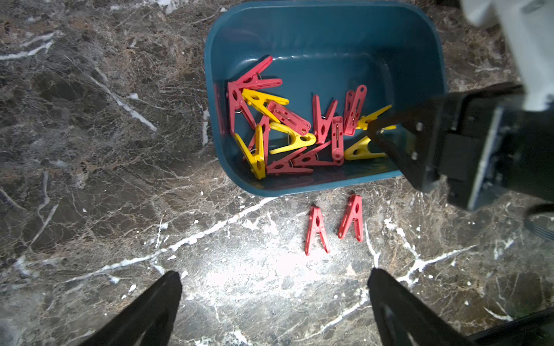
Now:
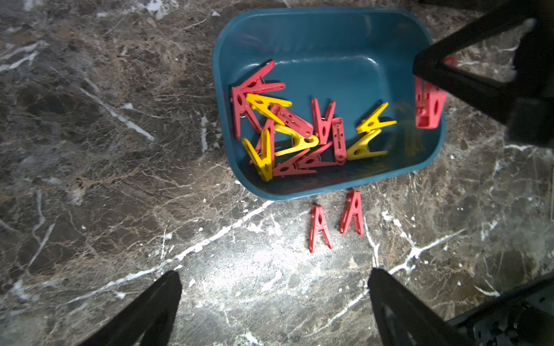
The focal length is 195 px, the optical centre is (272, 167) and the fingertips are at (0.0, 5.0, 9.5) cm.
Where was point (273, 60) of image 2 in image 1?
[271, 56]
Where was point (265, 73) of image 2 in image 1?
[262, 68]
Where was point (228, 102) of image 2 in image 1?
[224, 97]
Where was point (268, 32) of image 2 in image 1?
[265, 25]
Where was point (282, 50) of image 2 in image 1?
[280, 45]
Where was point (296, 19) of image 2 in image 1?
[294, 12]
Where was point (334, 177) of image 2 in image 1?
[330, 176]
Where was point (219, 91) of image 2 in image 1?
[209, 83]
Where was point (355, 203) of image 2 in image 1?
[356, 208]
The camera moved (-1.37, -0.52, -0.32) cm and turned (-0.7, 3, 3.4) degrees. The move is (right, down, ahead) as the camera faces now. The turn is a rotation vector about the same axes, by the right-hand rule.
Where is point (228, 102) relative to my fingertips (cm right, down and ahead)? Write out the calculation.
Same point in image 1: (224, 97)
Lens distortion: small, but non-square pixels can throw off triangulation
Estimated depth ≈ 22.0 cm
Right of the camera ≈ -4.9 cm
Down from the camera ≈ -6.9 cm
Offset = (right, down, depth) - fingertips = (-4.9, -6.9, 22.0) - (0.0, 5.0, 9.5) = (-4.9, -11.9, 12.5) cm
Between the fingers? no
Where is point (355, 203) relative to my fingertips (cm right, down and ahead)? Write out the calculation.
Same point in image 1: (356, 208)
Lens distortion: small
Without the rotation = (356, 208) rotated by (0.7, -3, -3.4) degrees = (346, 200)
Shift in x = 346 - 355 = -9 px, too small to triangulate
Estimated depth ≈ 25.7 cm
Right of the camera ≈ 11.1 cm
Down from the camera ≈ 4.4 cm
Offset = (right, down, depth) - fingertips = (11.1, 4.4, 25.7) - (0.0, 5.0, 9.5) = (11.1, -0.6, 16.2) cm
Between the fingers? no
